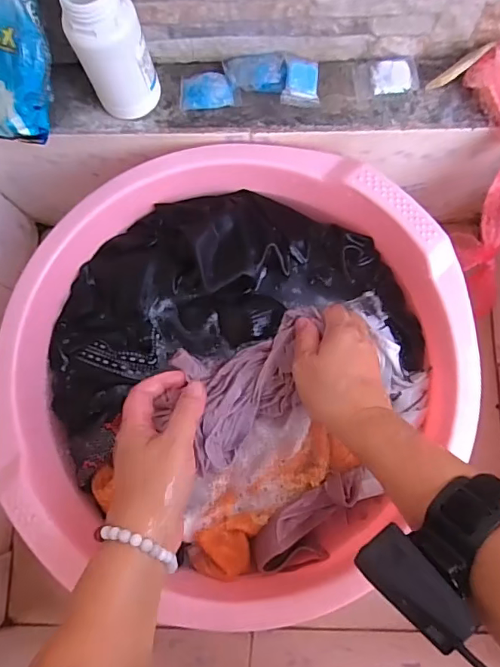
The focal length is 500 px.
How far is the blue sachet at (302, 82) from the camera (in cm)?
44.8
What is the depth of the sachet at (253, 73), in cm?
45.3
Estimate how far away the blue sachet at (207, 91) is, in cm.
45.3
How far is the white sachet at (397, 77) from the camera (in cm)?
45.1
